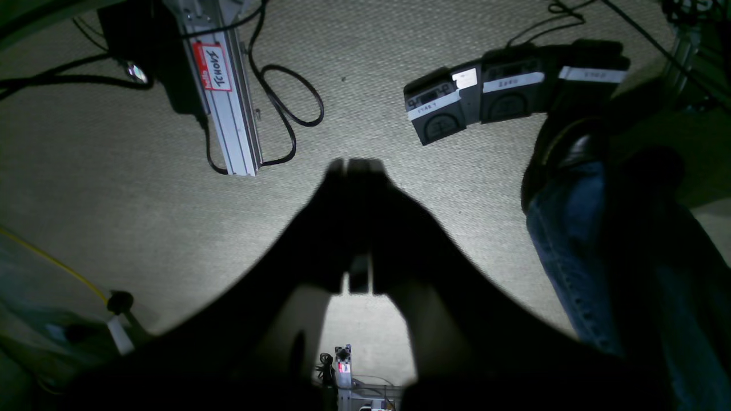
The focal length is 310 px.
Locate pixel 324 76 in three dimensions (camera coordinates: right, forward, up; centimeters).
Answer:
(-8.6, 65.1, 27.0)

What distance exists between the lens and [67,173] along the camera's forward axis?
0.85 meters

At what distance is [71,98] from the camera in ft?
2.36

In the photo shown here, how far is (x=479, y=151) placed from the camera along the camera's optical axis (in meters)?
0.74

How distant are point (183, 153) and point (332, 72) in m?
0.45

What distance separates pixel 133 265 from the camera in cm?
106.4

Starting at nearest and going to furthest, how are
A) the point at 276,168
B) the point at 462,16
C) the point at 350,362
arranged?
the point at 462,16 → the point at 276,168 → the point at 350,362

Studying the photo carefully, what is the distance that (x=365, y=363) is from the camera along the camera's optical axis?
1.44 metres

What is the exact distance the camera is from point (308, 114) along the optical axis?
0.70 metres

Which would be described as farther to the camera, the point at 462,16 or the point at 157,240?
the point at 157,240

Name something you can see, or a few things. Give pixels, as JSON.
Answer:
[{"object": "aluminium rail", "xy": [225, 96]}]

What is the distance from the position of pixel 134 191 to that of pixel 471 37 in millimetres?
941

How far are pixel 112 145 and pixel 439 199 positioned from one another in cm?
85.2

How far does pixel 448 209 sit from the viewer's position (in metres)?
0.85

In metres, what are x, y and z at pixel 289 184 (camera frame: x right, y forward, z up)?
(-0.202, 0.831, 0.058)

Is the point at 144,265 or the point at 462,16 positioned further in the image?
the point at 144,265

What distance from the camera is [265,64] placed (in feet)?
2.08

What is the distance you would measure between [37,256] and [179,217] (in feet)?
1.99
